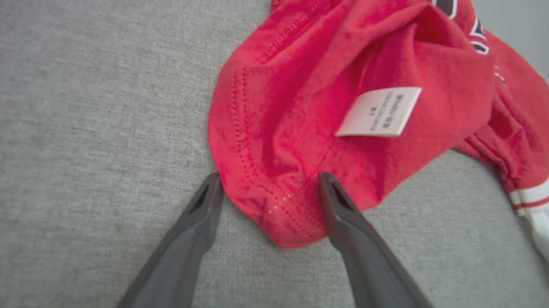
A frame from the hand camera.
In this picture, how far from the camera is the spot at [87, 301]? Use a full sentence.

The distance from the camera to the spot at [87, 301] comes out to 2.8 inches.

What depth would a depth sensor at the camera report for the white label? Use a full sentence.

The distance from the camera to the white label is 4.1 inches.

